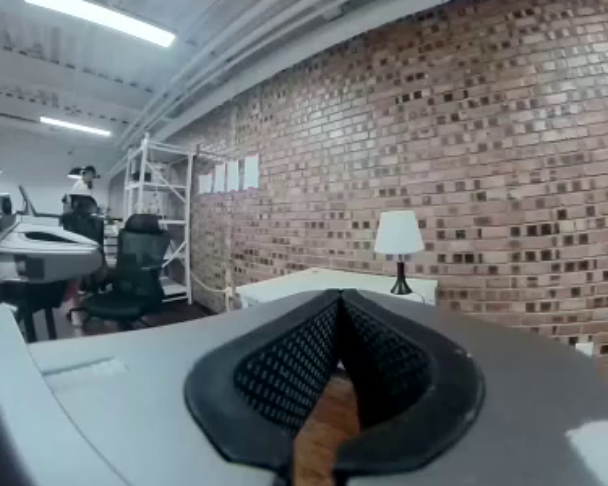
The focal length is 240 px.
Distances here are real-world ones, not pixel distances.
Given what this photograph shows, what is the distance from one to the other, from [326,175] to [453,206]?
2.712ft

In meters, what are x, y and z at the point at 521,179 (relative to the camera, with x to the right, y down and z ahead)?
(0.997, -0.233, 0.842)

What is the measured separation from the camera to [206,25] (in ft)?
5.895

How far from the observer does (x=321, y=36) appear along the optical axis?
1.467 meters

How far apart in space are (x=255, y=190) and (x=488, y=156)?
1756 mm

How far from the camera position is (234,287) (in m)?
2.397

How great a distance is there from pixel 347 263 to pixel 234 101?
2.054m

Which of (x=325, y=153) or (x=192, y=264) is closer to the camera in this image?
(x=325, y=153)

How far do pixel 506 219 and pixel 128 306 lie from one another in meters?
2.312

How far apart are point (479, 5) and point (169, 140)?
14.331 feet

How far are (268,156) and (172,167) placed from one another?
218.0cm

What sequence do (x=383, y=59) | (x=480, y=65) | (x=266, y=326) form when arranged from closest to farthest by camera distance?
(x=266, y=326) < (x=480, y=65) < (x=383, y=59)

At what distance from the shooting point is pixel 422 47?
1.014m

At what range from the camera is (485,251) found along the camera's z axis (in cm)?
101.0

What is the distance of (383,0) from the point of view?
109.2cm

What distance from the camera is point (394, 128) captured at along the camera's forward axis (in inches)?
47.98

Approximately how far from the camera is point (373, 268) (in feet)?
4.667

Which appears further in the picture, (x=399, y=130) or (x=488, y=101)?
(x=399, y=130)

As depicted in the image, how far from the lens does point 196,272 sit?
2922 millimetres

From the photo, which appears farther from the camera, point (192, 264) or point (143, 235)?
point (192, 264)

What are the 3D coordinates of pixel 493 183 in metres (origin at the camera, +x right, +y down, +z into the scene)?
(0.897, -0.232, 0.933)

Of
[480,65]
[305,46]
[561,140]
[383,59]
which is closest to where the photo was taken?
[561,140]

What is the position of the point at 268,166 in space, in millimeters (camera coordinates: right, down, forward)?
(-307, -623, 1957)
